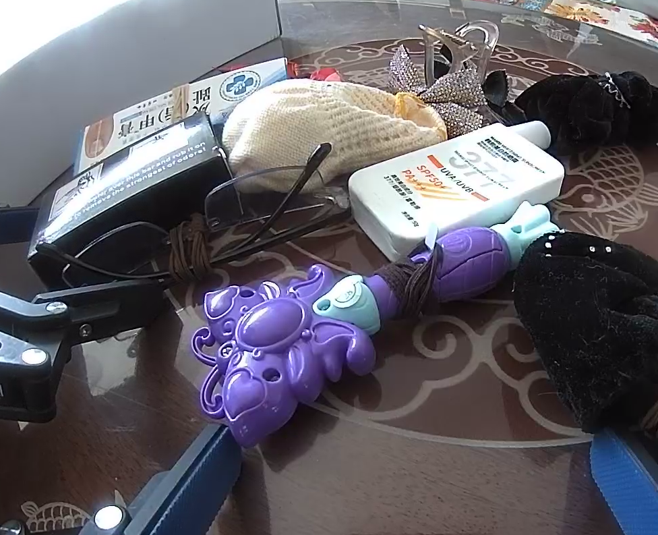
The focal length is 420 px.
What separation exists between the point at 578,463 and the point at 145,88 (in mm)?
365

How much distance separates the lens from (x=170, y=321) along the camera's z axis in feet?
0.505

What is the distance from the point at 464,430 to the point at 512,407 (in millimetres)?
16

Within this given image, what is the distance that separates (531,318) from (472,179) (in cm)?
7.1

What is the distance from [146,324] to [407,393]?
101 millimetres

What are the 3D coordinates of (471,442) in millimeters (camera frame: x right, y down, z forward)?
(39, 49, 104)

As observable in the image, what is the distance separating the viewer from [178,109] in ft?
0.723

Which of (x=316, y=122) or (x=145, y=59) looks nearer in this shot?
(x=316, y=122)

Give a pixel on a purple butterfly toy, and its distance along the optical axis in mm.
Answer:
[285,355], 111 mm

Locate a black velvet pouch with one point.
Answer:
(642, 345)

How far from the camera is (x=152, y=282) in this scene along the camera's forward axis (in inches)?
5.93

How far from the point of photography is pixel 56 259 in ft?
0.459

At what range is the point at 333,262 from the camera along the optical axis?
158 millimetres

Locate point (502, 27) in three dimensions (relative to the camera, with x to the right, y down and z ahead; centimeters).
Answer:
(15.9, -24.8, 34.3)

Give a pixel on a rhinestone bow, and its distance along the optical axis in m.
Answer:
(438,86), 0.194 m

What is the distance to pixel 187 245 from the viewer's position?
0.158 meters

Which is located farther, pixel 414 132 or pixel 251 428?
pixel 414 132

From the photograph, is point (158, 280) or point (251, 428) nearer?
point (251, 428)

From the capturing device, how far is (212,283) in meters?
0.162

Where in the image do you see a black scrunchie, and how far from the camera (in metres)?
(600, 106), 0.160 metres

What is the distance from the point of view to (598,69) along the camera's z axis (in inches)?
10.46

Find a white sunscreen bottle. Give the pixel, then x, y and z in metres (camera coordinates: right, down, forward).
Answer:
(461, 188), at (0.050, -0.031, 0.152)
